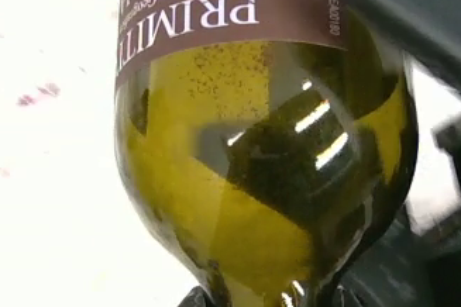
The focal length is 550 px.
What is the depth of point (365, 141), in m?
0.110
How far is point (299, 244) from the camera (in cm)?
11.1
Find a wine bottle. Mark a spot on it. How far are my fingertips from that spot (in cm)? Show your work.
Where the fingertips would meet: pixel (277, 301), depth: about 14.9 cm
Wine bottle: pixel (267, 121), depth: about 10.4 cm
Ahead = object depth - fingertip depth = 10.4 - 14.9 = -4.5 cm
Right of the fingertips: about 0.0 cm
Down from the fingertips: about -3.9 cm
Distance = sqrt(ahead^2 + right^2 + down^2) = sqrt((-4.5)^2 + 0.0^2 + (-3.9)^2) = 6.0 cm
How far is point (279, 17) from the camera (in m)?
0.107
